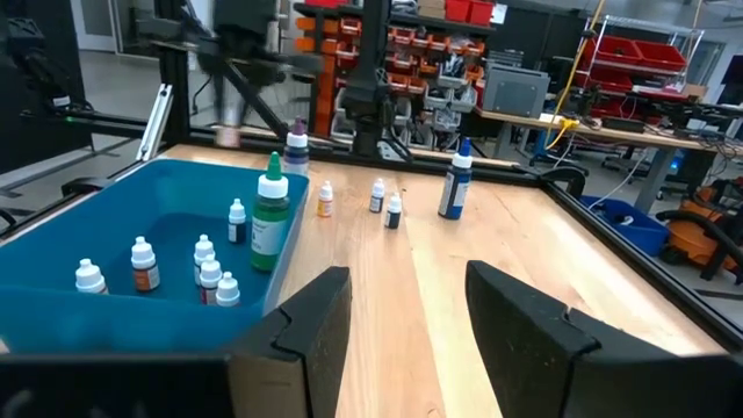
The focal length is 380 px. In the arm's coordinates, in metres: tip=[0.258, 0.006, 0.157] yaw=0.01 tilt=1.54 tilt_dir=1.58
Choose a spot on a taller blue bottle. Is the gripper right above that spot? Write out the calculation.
Taller blue bottle: pixel (456, 185)
Spot straight below the gripper: below the picture
Gap right in the picture ≈ 0.116 m
Gap up in the picture ≈ 0.415 m
Picture right, in the arm's axes = (cos(yaw), sin(yaw)) = (cos(0.01), sin(0.01)) = (1.000, 0.010)
Picture up, in the arm's axes = (-sin(yaw), cos(yaw)) = (-0.010, 1.000)
Move = gap right × picture right + gap up × picture up = 0.116 × (1.000, 0.010) + 0.415 × (-0.010, 1.000) = (0.112, 0.416) m
Target = tip + move = (0.258, 0.006) + (0.112, 0.416) = (0.370, 0.422) m
Length of the move = √(0.112² + 0.416²) = 0.431 m
Lined up (within 0.02 m)? 0.431 ≥ 0.02, so no
